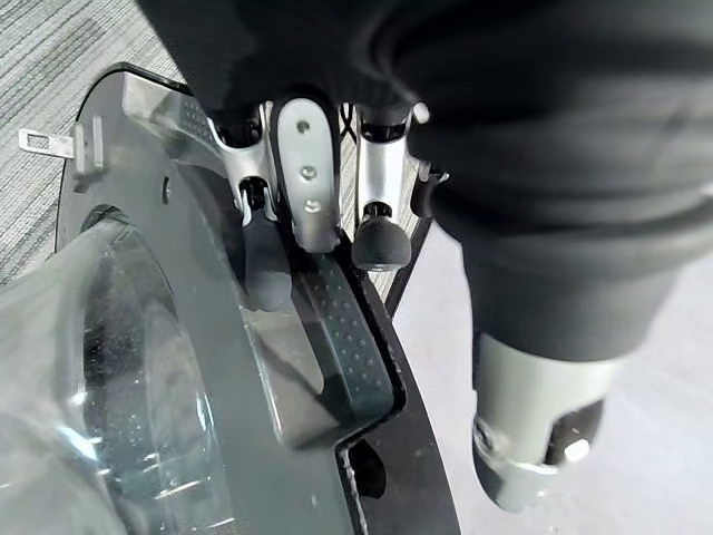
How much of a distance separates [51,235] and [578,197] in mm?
653

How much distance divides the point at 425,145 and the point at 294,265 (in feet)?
0.249

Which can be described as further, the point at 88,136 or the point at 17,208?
the point at 17,208

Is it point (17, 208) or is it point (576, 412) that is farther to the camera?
point (17, 208)

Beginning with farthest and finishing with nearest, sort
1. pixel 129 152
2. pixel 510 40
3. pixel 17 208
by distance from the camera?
1. pixel 17 208
2. pixel 129 152
3. pixel 510 40

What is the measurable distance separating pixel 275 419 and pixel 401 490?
0.045 m

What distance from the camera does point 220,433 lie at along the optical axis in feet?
0.429

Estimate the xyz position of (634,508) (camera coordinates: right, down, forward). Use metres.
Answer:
(0.430, 0.351, 0.555)

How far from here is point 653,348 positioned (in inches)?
25.65

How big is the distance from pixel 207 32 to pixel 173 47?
0.013 meters

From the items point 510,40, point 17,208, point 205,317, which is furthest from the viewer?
point 17,208

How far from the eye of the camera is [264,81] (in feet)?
0.239

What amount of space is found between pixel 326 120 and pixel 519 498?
0.099 metres

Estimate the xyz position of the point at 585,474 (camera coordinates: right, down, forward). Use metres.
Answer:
(0.384, 0.323, 0.610)

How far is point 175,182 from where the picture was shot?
0.539ft

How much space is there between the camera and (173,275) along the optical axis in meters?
0.155

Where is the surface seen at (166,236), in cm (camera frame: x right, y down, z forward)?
(-9.6, -2.5, 16.8)

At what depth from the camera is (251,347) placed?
0.119 metres

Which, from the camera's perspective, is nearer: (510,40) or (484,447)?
(510,40)

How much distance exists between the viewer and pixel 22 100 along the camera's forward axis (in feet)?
1.505

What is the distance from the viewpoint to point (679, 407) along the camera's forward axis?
1.935ft

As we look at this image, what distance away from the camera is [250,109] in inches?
3.47

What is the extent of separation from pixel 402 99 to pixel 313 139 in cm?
2.3
